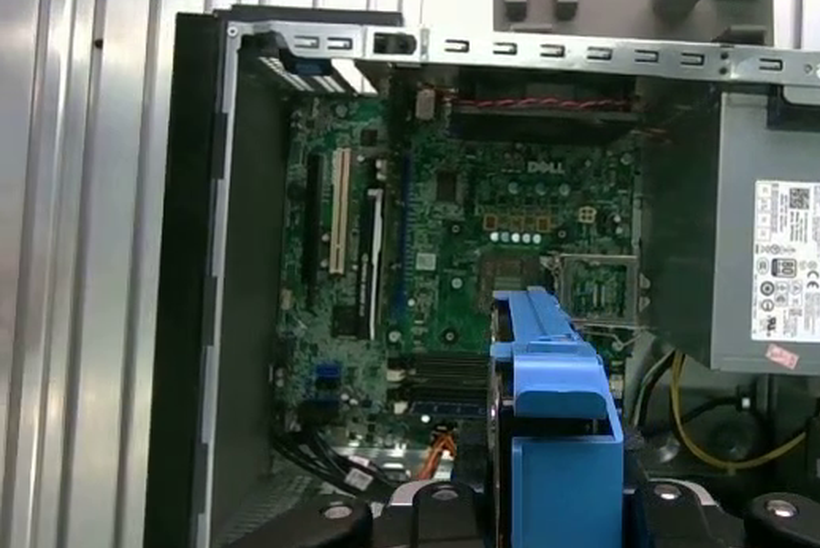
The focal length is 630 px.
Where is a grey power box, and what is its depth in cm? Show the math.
Pixel: (763, 248)
Opposite edges: (762, 96), (762, 372)
Size in the image = 372 − 96 = 276 px
Physical size ≈ 13.4 cm
Distance = focal length × physical size ÷ size in the image = 630 × 13.4 ÷ 276 = 30.6 cm
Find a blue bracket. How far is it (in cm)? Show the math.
Pixel: (565, 475)
Opposite edges: (512, 440), (621, 431)
Size in the image = √((621 − 512)² + (440 − 431)²) = 109 px
Physical size ≈ 2.2 cm
Distance = focal length × physical size ÷ size in the image = 630 × 2.2 ÷ 109 = 12.7 cm
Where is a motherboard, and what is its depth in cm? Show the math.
Pixel: (414, 221)
Opposite edges: (285, 261), (639, 283)
Size in the image = √((639 − 285)² + (283 − 261)²) = 355 px
Physical size ≈ 24.5 cm
Distance = focal length × physical size ÷ size in the image = 630 × 24.5 ÷ 355 = 43.5 cm
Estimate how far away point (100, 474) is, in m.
0.45
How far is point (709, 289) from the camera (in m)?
0.31
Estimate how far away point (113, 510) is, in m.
0.45
